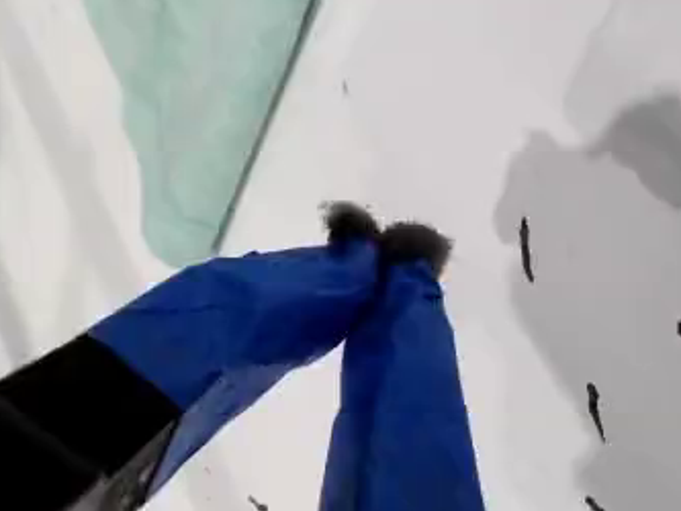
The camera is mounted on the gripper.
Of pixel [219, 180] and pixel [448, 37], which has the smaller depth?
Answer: Pixel [448, 37].
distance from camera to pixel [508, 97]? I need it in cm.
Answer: About 20.0 cm.
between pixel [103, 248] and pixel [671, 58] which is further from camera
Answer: Pixel [103, 248].
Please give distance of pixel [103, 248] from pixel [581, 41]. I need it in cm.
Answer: About 26.3 cm.
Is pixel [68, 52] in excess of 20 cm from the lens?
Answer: Yes.
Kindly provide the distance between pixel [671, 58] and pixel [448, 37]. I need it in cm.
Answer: About 5.8 cm.
